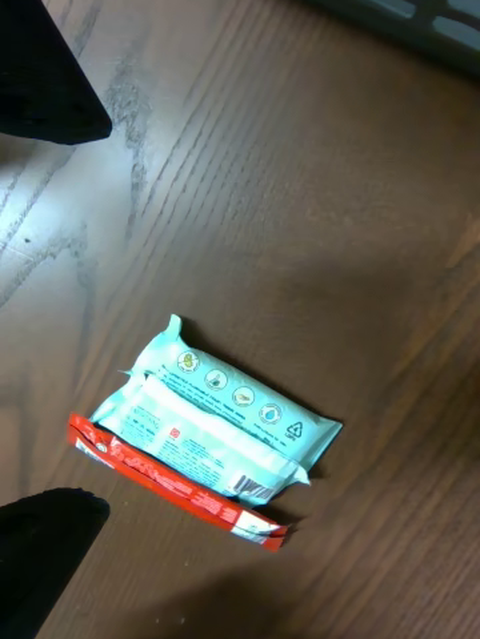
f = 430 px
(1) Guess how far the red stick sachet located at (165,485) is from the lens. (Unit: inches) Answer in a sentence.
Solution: It's 10.5 inches away.
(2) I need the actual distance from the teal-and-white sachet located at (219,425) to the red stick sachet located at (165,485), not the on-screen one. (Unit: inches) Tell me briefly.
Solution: approx 2.1 inches
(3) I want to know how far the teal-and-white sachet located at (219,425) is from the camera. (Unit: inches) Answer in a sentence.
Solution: I'd say 10.0 inches.
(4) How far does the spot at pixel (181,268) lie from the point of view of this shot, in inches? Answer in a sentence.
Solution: The spot at pixel (181,268) sits about 10.6 inches away.
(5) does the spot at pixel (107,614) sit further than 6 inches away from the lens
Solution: yep
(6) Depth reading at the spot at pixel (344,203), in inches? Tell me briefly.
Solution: About 10.0 inches.
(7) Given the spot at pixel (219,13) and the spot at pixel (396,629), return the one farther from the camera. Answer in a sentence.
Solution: The more distant is the spot at pixel (396,629).
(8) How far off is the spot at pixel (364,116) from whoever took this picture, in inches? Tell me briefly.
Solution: Somewhere near 9.7 inches.
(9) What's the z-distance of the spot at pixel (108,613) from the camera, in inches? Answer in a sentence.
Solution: I'd estimate 12.1 inches.
